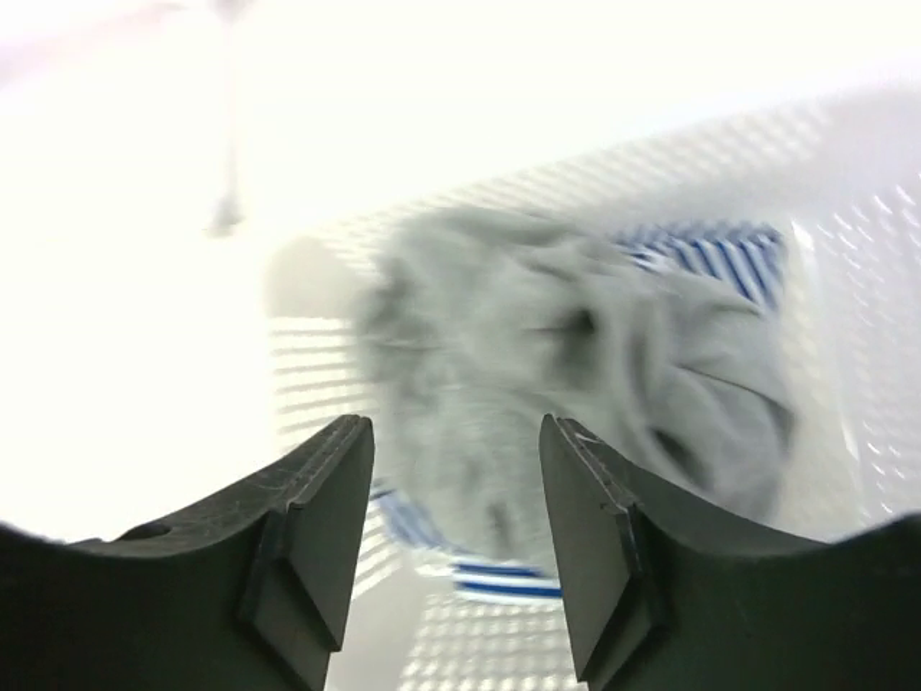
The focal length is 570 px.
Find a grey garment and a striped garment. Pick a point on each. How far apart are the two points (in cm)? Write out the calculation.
Grey garment: at (504, 320), depth ≈ 25.3 cm
Striped garment: at (734, 252), depth ≈ 31.7 cm
Gap across the image ≈ 14.1 cm
Depth gap = 31.7 - 25.3 = 6.4 cm
Straight-line distance = √(gap across the image² + depth gap²) = √(14.1² + 6.4²) = 15.5 cm
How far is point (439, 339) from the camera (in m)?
0.289
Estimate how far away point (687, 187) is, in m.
0.290
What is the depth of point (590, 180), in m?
0.279
